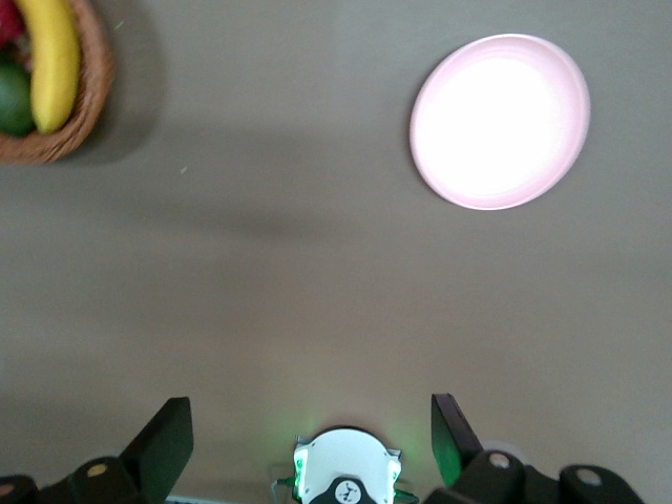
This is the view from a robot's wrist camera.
Treating the picture as a map oriented with north at the top, which is further south: the green avocado or the yellow banana? -> the green avocado
In a per-half count of items, which half's total, right or left, does the yellow banana not add to? -> right
Suppose you trimmed away the left half of the picture. Would most of the green avocado remain? -> no
